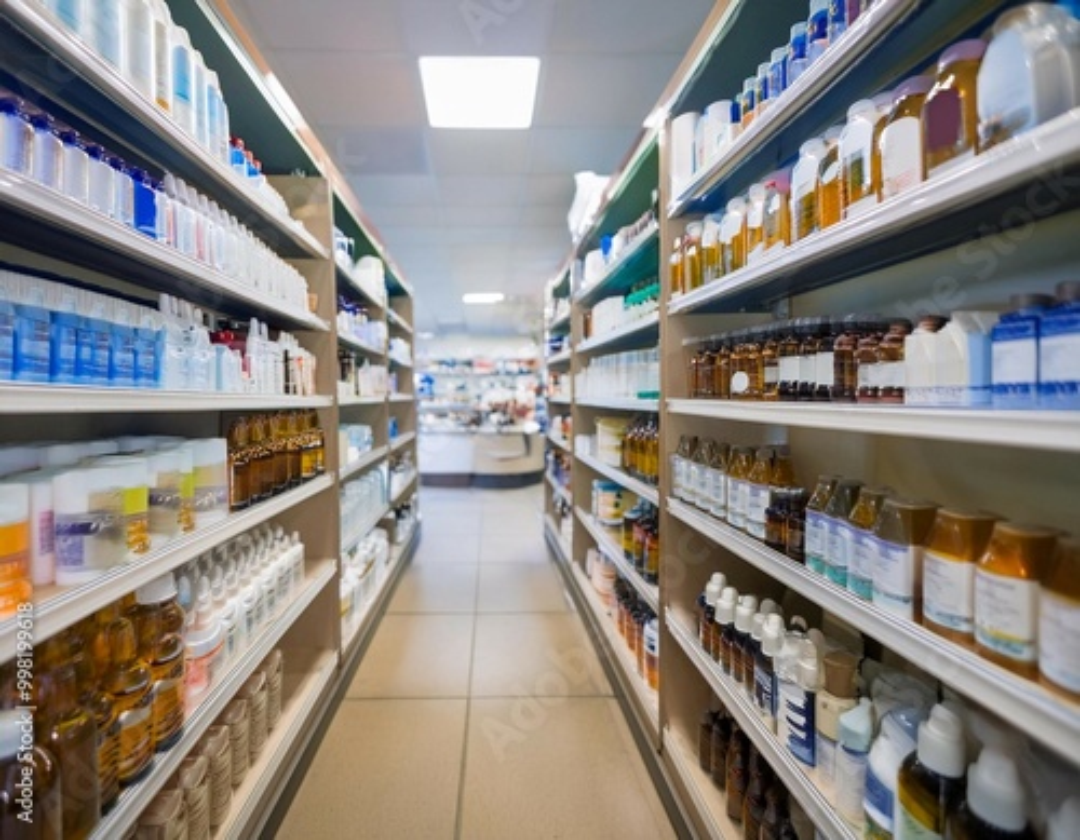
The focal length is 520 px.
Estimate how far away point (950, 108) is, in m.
0.742
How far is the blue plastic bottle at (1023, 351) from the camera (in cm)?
67.0
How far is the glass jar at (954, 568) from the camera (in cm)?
77.3
